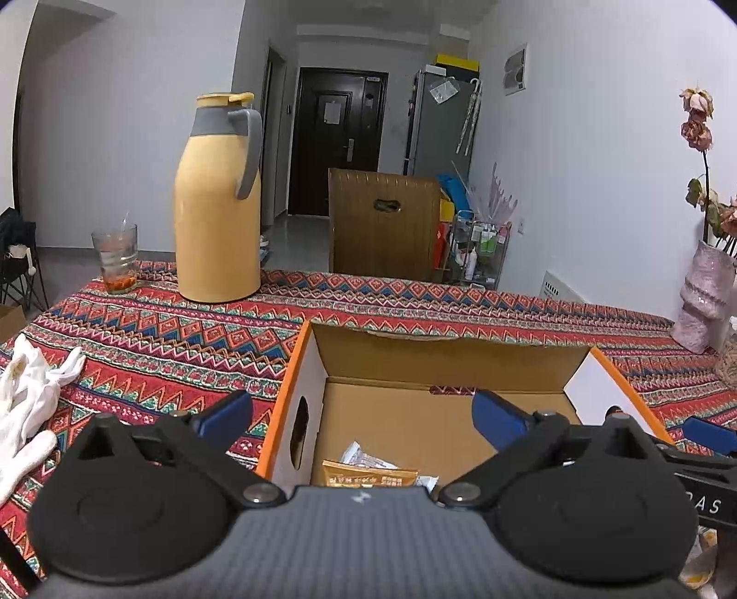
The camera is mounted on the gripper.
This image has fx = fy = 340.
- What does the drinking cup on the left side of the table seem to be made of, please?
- It seems to be made of clear glass.
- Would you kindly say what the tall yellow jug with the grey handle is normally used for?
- Keeping drinks hot and pouring them
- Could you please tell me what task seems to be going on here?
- Packing or unpacking packets
- Determine whether the open cardboard box at (318,369) is positioned at a distance of less than 80 cm from the camera.
- yes
- At what distance from the camera does the table at (415,295) appear? I need it in cm.
- 58.3 cm
- How much farther from the camera is the chair at (383,226) than the orange snack packet at (369,475)? I need it in cm.
- 89.2 cm
